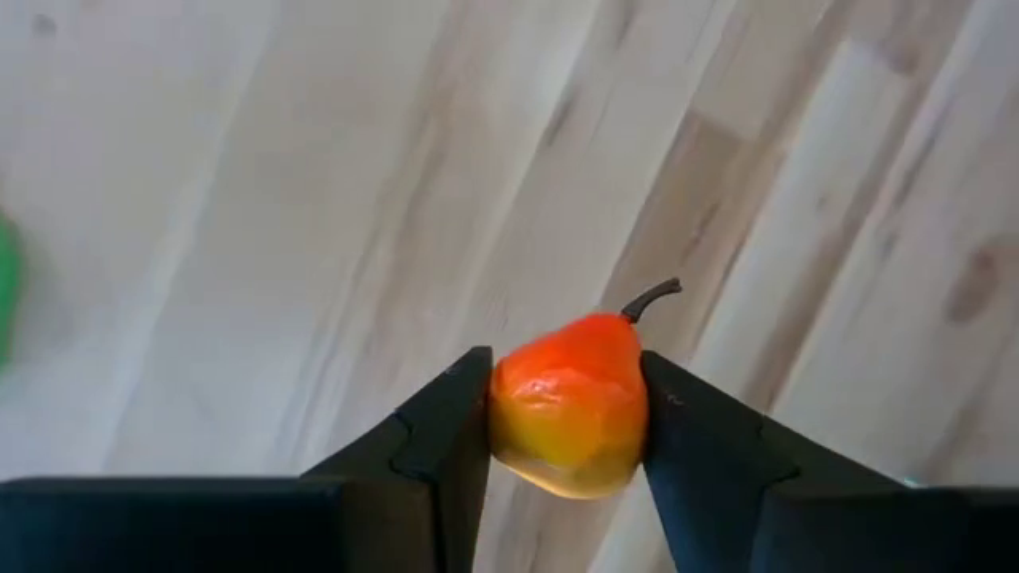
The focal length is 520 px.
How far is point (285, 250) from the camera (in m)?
0.17
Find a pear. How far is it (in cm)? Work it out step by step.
Location: (569, 405)
Opposite edges: (500, 360), (646, 394)
Size in pixels = sqrt((646 - 500)^2 + (394 - 360)^2) = 150 px
True size ≈ 2.6 cm
Depth = focal length * true size / size in pixels = 520 * 2.6 / 150 = 9.0 cm
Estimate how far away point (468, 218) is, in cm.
17.4
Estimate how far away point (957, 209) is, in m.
0.21
